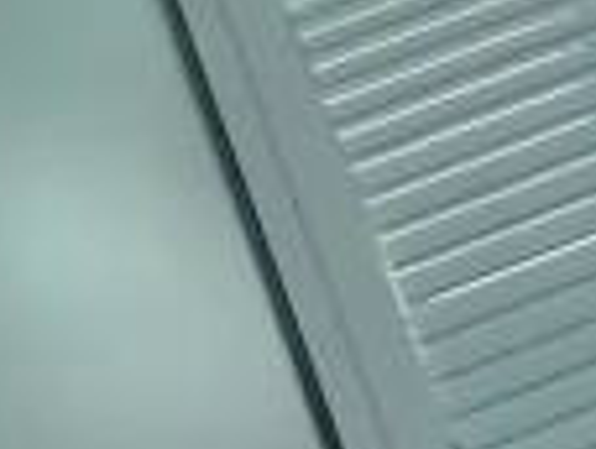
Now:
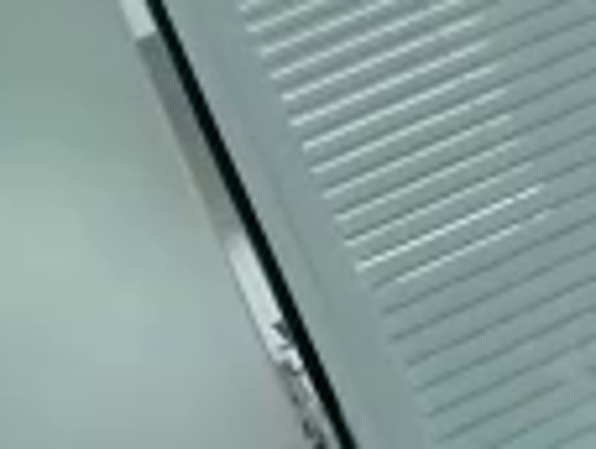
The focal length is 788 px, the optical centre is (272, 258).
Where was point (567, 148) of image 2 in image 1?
out of view
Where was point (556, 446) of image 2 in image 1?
out of view
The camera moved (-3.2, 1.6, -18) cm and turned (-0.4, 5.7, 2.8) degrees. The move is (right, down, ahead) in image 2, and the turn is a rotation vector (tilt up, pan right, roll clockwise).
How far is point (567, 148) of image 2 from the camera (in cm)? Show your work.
Match in image 1: out of view, so can't triangulate
Estimated depth ≈ 61.8 cm
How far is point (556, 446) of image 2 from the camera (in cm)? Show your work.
Match in image 1: out of view, so can't triangulate
Estimated depth ≈ 60.3 cm
